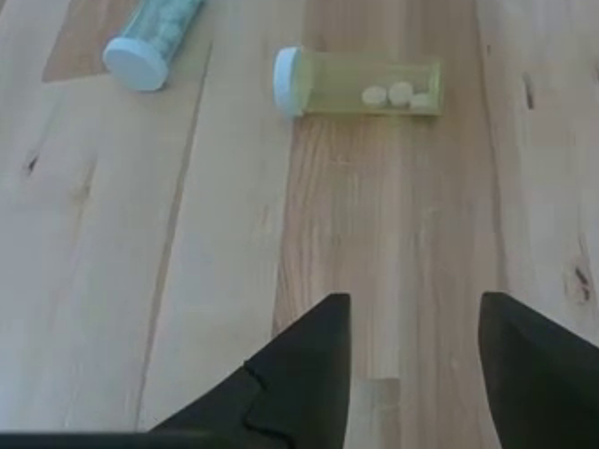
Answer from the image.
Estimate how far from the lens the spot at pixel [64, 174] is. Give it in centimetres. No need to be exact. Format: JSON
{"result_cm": 26}
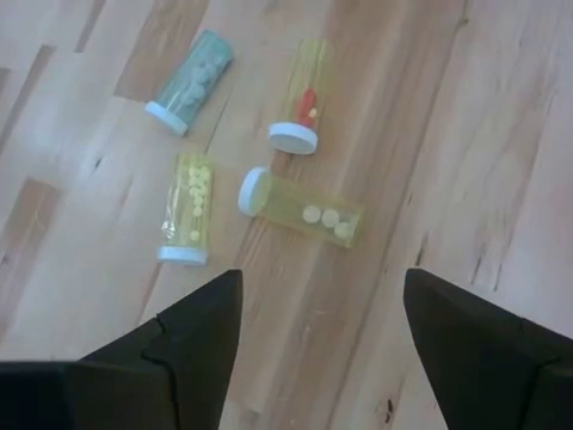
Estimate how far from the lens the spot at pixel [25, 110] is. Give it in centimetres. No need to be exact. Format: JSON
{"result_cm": 29}
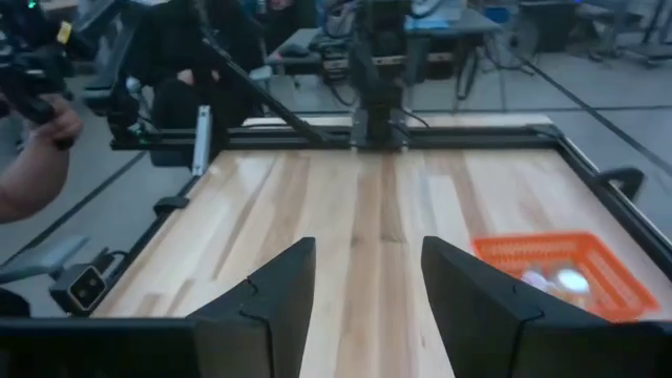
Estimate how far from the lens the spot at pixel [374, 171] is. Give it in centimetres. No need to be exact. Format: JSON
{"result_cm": 67}
